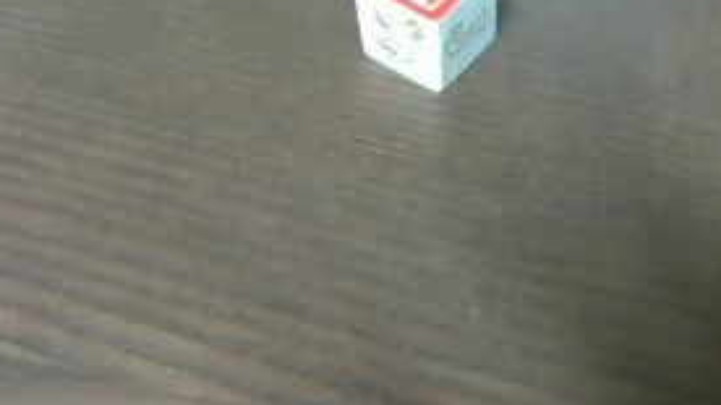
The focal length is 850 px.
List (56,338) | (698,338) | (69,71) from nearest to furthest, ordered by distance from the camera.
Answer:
(698,338) < (56,338) < (69,71)

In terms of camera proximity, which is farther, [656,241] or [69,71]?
[69,71]

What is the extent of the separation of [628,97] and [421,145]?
63mm

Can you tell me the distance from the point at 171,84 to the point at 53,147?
0.035 metres

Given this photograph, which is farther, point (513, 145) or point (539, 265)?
point (513, 145)

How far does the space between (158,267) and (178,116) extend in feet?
0.159

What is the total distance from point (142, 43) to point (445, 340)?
0.438 ft

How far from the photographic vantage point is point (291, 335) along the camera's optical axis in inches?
8.45

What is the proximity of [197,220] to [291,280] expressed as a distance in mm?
32

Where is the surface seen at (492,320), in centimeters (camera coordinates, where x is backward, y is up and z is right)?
(-21.0, -2.9, 3.3)

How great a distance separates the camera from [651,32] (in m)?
0.255

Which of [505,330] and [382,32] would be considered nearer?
[505,330]

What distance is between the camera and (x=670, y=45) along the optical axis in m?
0.252

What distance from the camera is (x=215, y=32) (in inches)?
10.75

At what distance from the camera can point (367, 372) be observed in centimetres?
20.7

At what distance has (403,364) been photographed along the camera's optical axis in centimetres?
20.7

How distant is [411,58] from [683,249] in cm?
9.4

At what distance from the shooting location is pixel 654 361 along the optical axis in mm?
198

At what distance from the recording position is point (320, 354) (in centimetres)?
21.1

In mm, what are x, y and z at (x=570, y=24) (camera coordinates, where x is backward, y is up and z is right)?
(-261, 56, 66)

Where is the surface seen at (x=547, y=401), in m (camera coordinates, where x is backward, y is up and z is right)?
(-0.197, -0.047, 0.044)

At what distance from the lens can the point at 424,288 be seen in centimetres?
21.7

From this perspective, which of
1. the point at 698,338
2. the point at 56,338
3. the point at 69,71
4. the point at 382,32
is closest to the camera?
the point at 698,338
